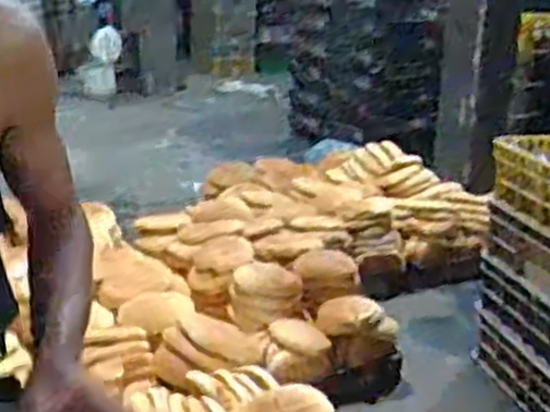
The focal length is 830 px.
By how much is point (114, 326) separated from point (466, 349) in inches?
32.62

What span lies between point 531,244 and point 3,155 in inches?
48.63

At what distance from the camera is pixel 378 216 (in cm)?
250.1

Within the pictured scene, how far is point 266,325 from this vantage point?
1.80m

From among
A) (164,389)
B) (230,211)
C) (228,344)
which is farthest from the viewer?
(230,211)

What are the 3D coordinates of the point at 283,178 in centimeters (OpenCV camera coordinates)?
(2.5, -8.6, 263.8)

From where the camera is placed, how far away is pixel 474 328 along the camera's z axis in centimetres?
198.0

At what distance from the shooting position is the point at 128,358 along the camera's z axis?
1546 millimetres

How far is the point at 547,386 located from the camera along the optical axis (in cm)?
166.7

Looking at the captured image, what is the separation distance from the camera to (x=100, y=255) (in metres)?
2.12

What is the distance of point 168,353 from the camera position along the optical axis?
1.57 metres

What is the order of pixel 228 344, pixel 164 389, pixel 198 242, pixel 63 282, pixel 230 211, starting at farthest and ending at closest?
1. pixel 230 211
2. pixel 198 242
3. pixel 228 344
4. pixel 164 389
5. pixel 63 282

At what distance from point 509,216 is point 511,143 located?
16.2cm

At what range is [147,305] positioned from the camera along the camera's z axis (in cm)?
167.8

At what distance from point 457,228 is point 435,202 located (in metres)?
0.13

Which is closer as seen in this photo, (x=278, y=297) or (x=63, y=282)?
(x=63, y=282)

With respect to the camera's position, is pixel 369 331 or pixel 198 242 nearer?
pixel 369 331

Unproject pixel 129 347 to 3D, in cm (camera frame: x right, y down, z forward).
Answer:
(-27.8, 27.0, 156.9)

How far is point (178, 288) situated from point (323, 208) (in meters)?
0.75

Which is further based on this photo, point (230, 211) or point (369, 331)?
point (230, 211)

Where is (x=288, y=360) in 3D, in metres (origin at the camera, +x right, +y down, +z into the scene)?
(0.029, 0.326, 1.754)

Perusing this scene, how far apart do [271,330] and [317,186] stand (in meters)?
0.87

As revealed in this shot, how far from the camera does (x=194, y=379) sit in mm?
1477
